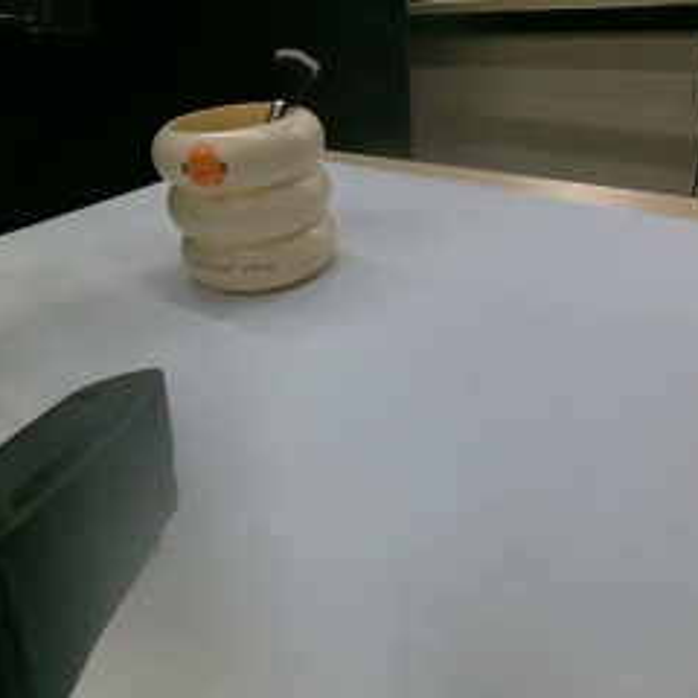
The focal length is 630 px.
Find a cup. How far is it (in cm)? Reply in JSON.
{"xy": [234, 158], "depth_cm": 34.6}
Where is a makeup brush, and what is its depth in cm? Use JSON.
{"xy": [295, 65], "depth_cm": 38.8}
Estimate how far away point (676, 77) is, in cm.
139.1
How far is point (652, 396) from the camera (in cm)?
27.5
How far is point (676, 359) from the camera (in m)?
0.297
